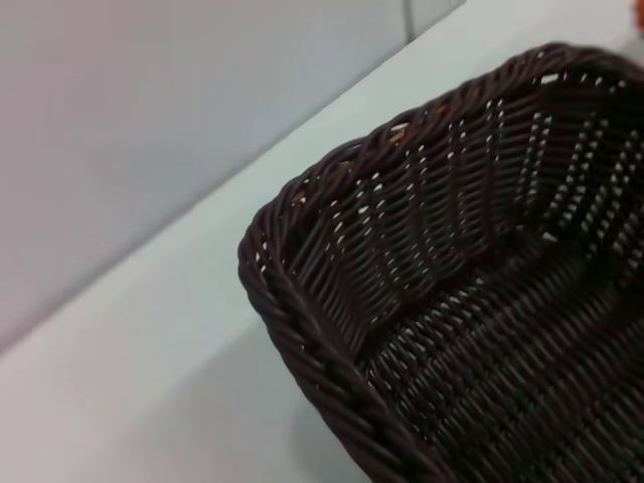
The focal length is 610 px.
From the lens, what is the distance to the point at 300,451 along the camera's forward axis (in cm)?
39.9

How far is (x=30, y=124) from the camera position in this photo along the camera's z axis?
1.357 feet

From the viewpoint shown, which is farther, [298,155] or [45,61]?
[298,155]

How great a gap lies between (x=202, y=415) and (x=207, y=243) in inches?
5.82

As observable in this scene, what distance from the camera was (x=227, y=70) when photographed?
48.6cm

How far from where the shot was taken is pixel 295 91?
1.778 feet

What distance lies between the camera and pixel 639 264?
16.57 inches

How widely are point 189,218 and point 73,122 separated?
0.136 m

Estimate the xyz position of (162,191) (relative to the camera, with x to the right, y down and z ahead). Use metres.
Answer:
(-0.129, -0.044, 0.519)

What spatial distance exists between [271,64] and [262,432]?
0.291m

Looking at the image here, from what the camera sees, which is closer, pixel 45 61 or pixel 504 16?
pixel 45 61

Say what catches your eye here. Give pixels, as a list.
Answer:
- brown basket (473,301)

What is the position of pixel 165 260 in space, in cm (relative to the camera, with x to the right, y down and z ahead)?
(-12.6, 1.3, 51.5)

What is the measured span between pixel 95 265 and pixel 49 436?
0.141 m

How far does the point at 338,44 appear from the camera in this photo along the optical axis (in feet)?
1.775

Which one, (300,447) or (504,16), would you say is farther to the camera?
(504,16)

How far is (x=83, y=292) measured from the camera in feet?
1.714

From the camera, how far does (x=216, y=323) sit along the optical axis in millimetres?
469
